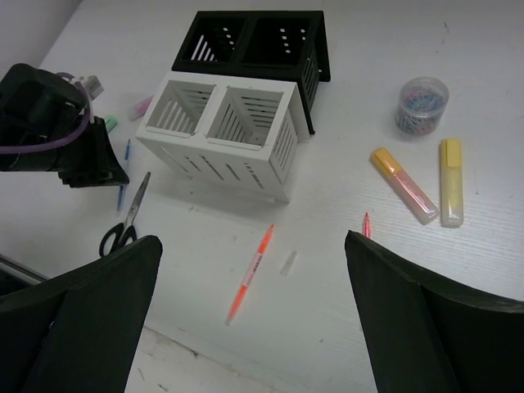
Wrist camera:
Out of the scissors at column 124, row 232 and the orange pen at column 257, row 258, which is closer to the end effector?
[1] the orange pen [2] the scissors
1
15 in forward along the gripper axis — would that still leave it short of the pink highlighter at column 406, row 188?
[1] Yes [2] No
2
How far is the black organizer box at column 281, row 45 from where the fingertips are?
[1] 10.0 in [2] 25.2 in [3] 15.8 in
3
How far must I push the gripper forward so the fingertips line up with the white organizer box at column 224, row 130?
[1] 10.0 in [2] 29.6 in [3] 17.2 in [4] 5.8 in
1
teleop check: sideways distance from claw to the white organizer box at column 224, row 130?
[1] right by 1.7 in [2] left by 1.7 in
2
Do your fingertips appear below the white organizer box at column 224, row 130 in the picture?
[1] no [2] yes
2
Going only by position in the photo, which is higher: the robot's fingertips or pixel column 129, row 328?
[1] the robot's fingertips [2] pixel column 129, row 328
1
